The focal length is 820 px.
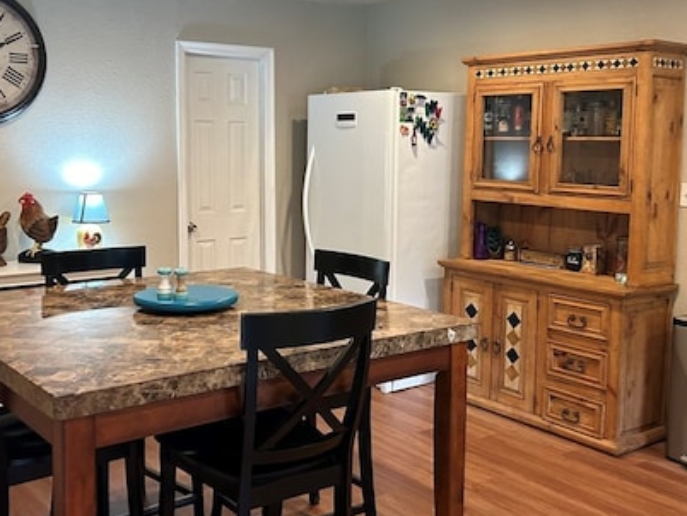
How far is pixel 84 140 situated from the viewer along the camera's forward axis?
4.69 m

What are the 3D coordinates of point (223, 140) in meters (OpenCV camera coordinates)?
(-0.80, -0.77, 5.33)

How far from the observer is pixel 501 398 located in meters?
4.62

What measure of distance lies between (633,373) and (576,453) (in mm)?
477

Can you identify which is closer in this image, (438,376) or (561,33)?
(438,376)

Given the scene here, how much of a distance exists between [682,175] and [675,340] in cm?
83

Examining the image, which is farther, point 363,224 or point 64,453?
point 363,224

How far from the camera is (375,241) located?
16.0 ft

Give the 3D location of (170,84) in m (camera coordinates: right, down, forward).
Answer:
(-1.08, -1.07, 4.97)

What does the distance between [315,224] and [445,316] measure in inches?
105

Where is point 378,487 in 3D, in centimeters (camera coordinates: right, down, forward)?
(15, 100, 364)

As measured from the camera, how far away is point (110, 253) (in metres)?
3.35

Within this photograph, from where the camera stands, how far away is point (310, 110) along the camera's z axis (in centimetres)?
532

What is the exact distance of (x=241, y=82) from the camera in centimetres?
536

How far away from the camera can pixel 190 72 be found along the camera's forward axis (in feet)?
16.7

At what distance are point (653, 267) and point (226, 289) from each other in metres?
2.25

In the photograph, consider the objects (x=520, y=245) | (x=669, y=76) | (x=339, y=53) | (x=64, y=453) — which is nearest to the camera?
(x=64, y=453)

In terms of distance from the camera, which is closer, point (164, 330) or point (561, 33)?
point (164, 330)

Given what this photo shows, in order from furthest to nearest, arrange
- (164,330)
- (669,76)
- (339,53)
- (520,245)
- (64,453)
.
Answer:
(339,53), (520,245), (669,76), (164,330), (64,453)

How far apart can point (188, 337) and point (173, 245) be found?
9.32 ft

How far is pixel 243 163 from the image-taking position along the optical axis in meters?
5.45

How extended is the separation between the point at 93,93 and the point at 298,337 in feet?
10.3

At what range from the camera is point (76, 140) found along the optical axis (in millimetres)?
4654
